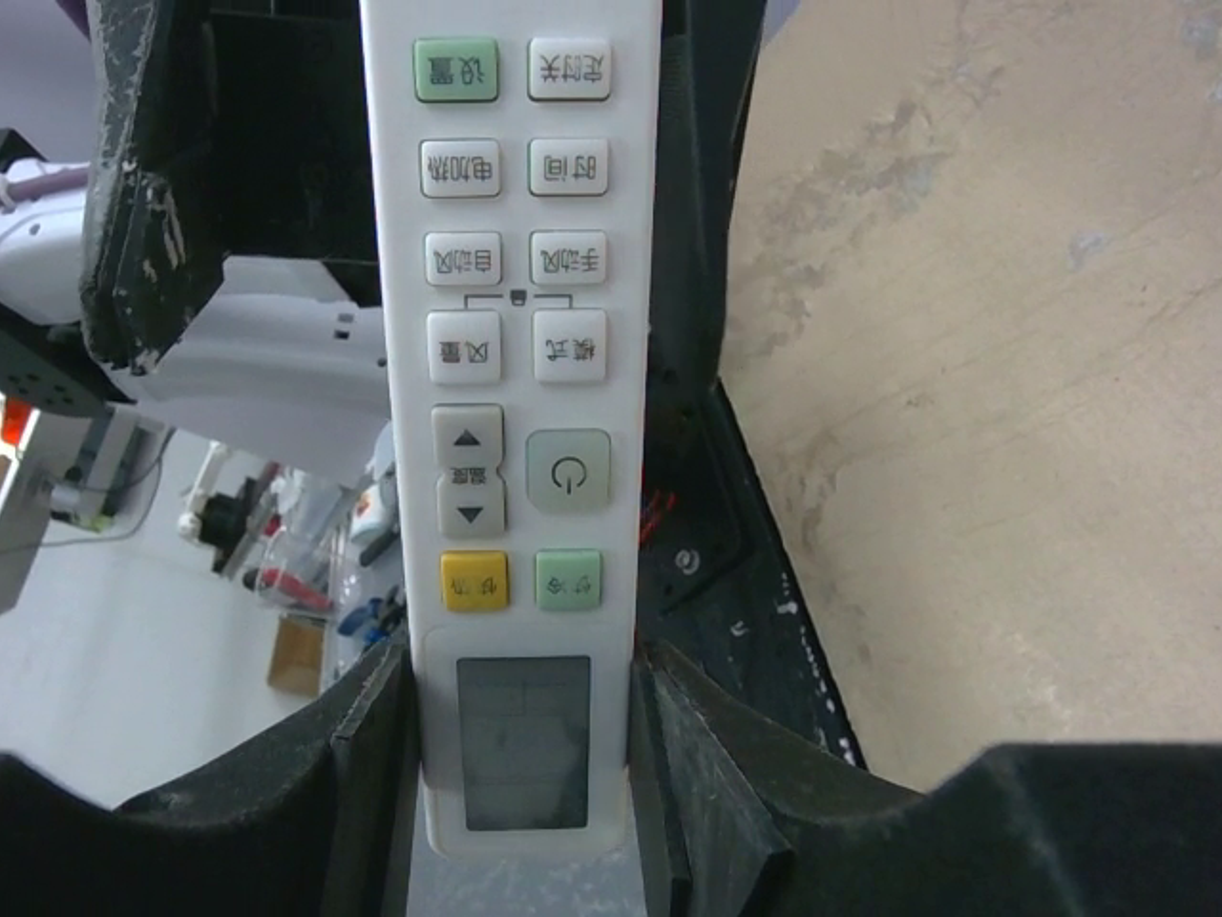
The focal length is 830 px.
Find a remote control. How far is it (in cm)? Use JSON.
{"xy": [508, 85], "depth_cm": 9.8}
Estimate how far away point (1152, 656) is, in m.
0.264
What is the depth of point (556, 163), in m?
0.101
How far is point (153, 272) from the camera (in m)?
0.125
